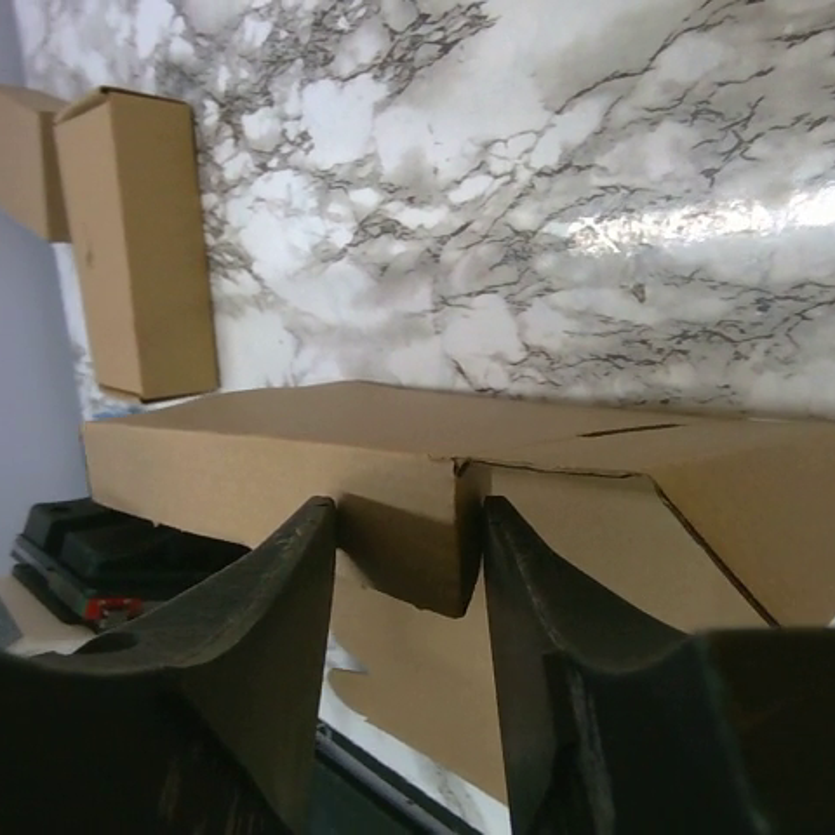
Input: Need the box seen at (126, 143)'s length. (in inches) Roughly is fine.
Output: Approximately 7in.
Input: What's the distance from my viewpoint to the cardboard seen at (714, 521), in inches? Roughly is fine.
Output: Approximately 5in.
